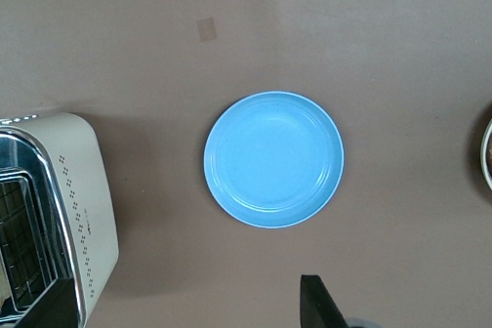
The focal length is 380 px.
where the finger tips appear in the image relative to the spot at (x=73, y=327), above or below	above
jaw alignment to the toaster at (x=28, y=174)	171 mm to the left; 13 mm up
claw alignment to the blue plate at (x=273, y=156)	95 mm to the right; 7 mm up
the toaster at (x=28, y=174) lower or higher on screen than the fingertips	higher
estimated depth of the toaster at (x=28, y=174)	366 mm
